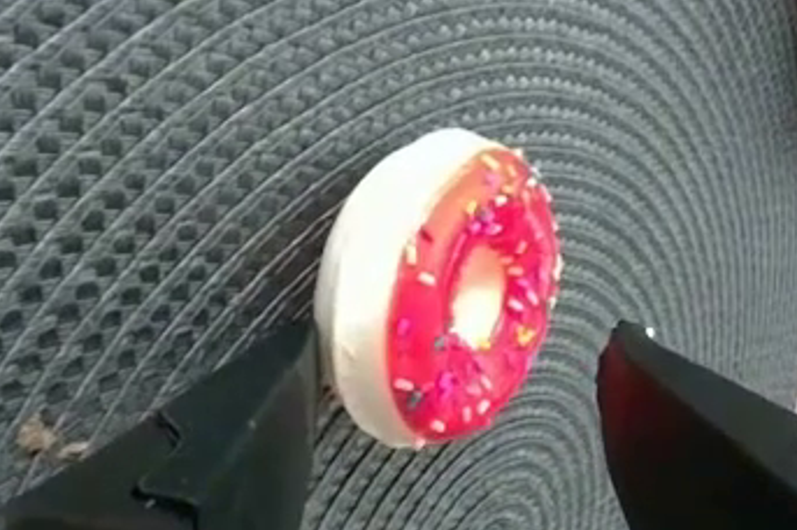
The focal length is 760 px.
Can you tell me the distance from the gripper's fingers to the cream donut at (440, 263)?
1.7 cm
